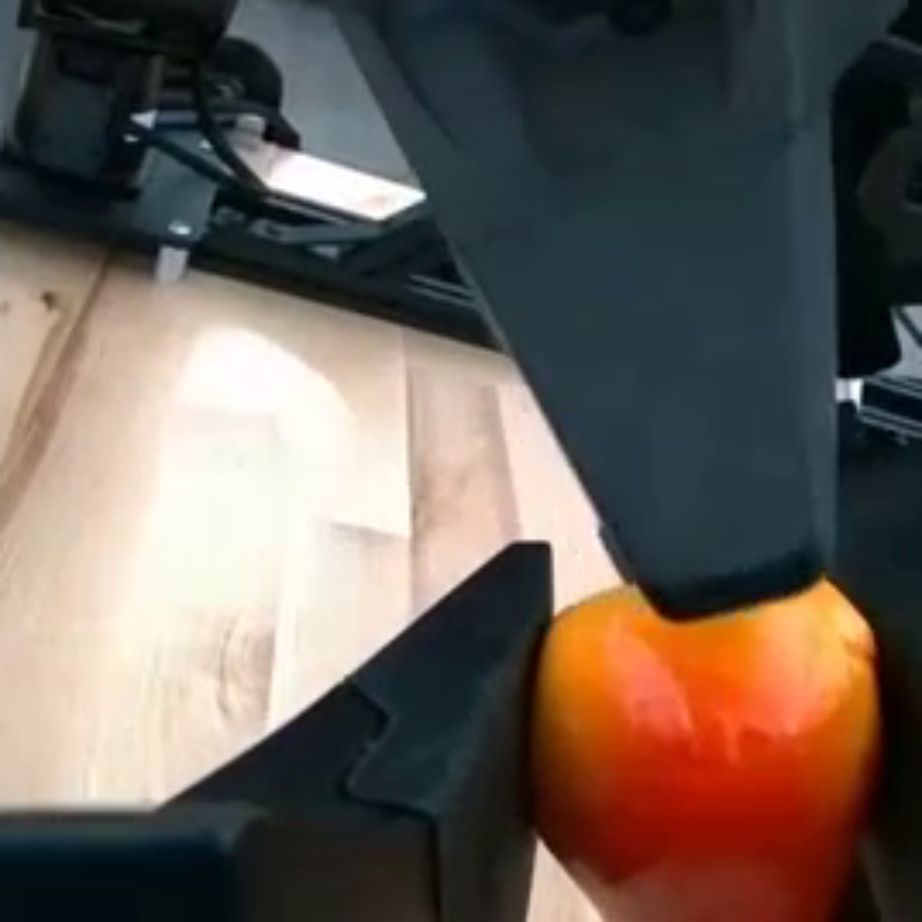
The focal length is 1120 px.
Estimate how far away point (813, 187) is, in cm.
8.1
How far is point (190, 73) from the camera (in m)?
0.511
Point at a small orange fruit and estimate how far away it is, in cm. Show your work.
Position in the image: (703, 762)
Opposite edges: (534, 798), (868, 798)
Apparent size = 868 - 534 = 334 px
Actual size ≈ 2.5 cm
Distance from the camera = focal length * actual size / apparent size = 1120 * 2.5 / 334 = 8.4 cm
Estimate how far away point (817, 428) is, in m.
0.073
